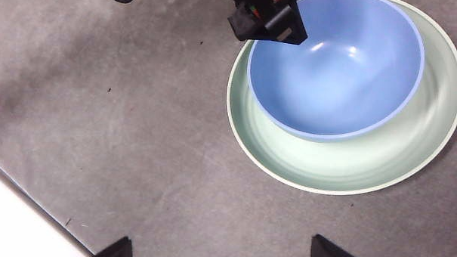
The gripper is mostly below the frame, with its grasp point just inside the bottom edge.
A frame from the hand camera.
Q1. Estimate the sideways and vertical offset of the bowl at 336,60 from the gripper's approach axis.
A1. right 11.4cm, up 4.6cm

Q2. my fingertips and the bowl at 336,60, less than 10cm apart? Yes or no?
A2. no

